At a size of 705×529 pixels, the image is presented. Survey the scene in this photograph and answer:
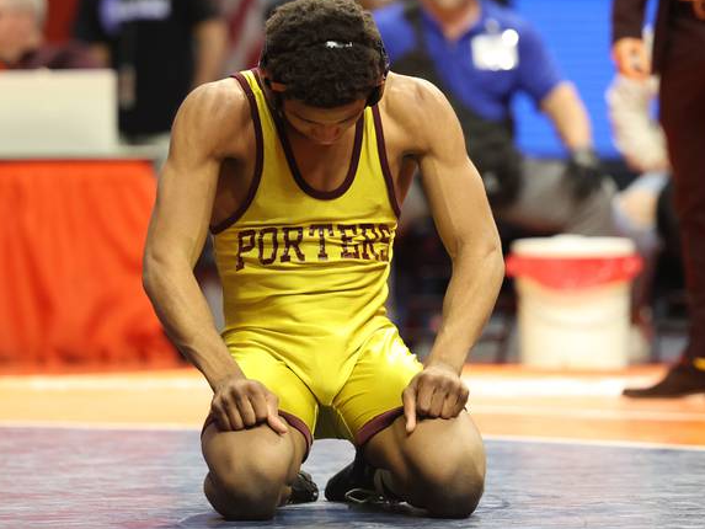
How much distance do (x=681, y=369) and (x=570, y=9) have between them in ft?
24.6

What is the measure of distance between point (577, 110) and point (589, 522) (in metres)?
8.46

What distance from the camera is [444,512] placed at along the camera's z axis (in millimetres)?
6845

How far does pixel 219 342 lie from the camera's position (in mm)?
6850

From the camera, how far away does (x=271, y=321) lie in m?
7.23

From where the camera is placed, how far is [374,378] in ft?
23.3

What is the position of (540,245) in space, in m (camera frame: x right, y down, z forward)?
(0.73, -0.07, 14.61)

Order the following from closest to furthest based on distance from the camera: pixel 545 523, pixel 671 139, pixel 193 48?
pixel 545 523
pixel 671 139
pixel 193 48

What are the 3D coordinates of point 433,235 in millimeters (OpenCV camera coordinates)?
(331, -118, 15292)

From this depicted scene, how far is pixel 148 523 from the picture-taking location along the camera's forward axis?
6.79m

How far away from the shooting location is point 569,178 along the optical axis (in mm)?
14874

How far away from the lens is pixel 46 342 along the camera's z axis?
14483mm

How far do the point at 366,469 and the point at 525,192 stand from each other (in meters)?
7.55

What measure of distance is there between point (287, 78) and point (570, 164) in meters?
8.32

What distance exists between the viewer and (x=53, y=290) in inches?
567

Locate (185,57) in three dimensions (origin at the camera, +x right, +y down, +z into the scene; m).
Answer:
(-0.81, -1.00, 18.12)

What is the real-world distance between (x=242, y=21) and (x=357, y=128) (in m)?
14.6

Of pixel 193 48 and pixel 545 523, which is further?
pixel 193 48

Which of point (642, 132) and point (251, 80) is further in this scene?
point (642, 132)

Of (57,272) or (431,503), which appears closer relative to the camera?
(431,503)

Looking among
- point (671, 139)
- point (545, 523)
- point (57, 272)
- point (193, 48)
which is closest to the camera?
point (545, 523)

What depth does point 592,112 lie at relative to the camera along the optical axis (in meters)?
19.0

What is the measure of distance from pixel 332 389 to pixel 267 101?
562mm
